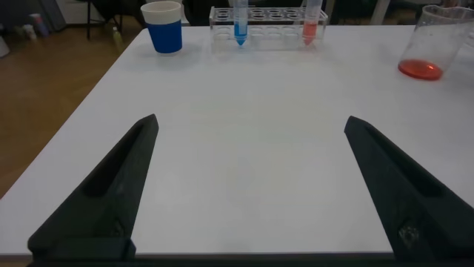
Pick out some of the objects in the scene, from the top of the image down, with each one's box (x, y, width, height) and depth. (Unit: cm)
1. tube with blue liquid: [233, 0, 15, 46]; 47.1 cm
2. tube with red liquid: [303, 0, 20, 46]; 50.5 cm
3. blue and white cup: [141, 1, 41, 52]; 44.8 cm
4. clear plastic beaker: [398, 5, 76, 75]; 37.4 cm
5. clear test tube rack: [210, 7, 117, 43]; 57.4 cm

